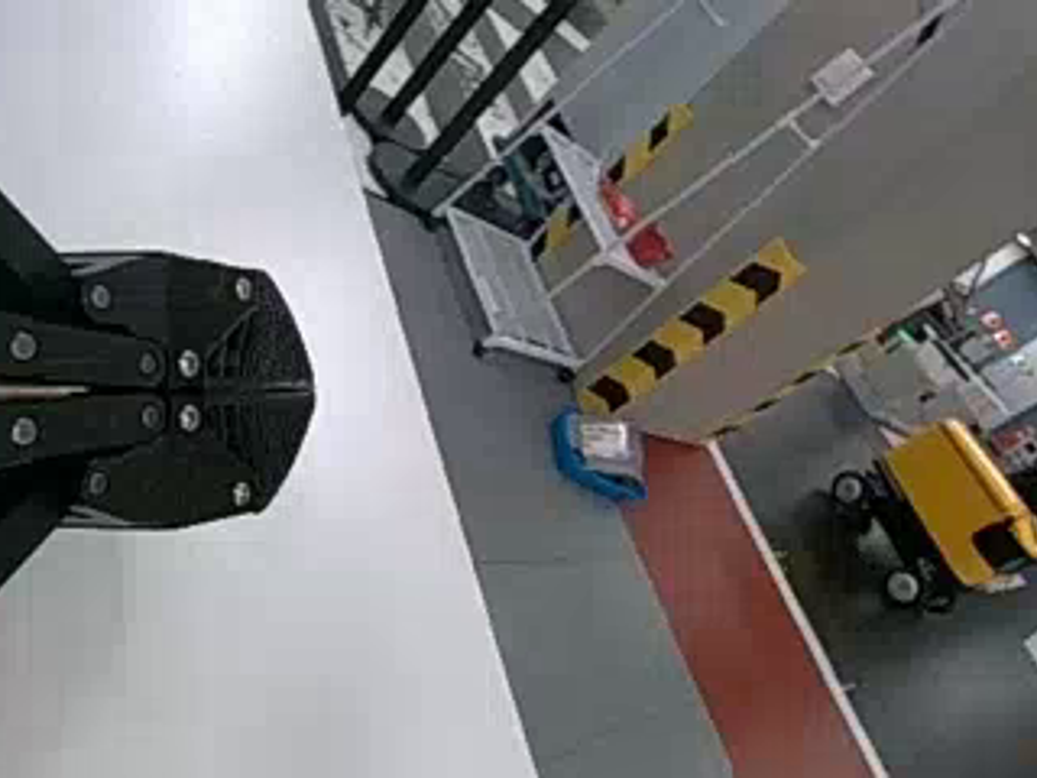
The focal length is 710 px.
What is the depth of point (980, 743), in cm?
320.7
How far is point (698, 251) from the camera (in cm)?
201.0
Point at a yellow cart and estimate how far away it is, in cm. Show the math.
Pixel: (934, 494)
Edge pixels: (902, 446), (974, 584)
Size in pixels = sqrt((974 - 902)**2 + (584 - 446)**2) = 156 px
Real size ~ 70.6 cm
Depth = focal length * real size / size in pixels = 710 * 70.6 / 156 = 321.3 cm
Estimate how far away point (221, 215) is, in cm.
35.9
